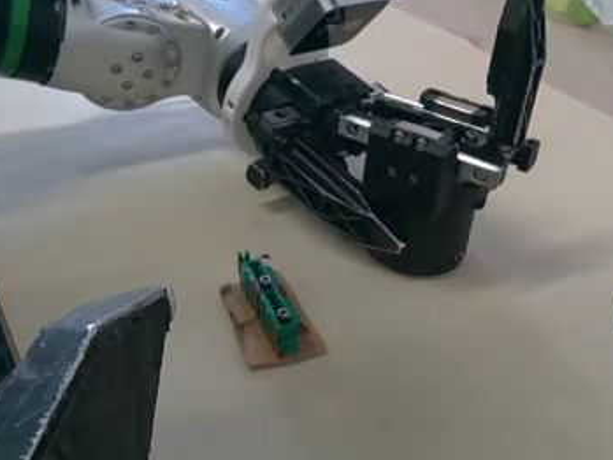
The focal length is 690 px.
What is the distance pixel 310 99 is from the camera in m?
0.32

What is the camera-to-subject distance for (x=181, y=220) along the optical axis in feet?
1.09

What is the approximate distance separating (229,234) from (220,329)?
0.06 m

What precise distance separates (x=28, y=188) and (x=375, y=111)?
0.581 feet

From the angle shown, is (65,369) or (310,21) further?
(310,21)

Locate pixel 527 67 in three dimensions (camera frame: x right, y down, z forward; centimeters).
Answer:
(8.3, -6.1, 25.3)

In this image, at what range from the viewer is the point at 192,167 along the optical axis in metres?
0.37

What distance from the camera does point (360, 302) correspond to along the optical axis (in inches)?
11.29

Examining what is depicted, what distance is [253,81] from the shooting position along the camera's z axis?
327mm

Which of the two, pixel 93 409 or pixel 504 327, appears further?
pixel 504 327

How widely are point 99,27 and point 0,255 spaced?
11.6 centimetres

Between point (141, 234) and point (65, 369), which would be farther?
point (141, 234)

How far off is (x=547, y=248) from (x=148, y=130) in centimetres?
23.2

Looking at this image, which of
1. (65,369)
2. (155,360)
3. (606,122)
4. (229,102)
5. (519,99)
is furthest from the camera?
(606,122)

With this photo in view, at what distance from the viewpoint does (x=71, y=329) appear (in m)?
0.08

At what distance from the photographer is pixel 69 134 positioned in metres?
0.40

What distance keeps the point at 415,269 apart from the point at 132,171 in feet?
0.53

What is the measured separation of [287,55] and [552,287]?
0.16 m

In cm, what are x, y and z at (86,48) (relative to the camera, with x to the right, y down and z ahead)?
(-10.5, -8.7, 33.7)

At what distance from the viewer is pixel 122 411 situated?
0.269 feet

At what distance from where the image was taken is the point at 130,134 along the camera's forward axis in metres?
0.40

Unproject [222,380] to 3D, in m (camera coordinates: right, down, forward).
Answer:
(-0.030, 0.054, 0.252)

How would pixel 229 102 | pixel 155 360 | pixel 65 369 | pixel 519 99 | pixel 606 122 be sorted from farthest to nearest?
1. pixel 606 122
2. pixel 229 102
3. pixel 519 99
4. pixel 155 360
5. pixel 65 369
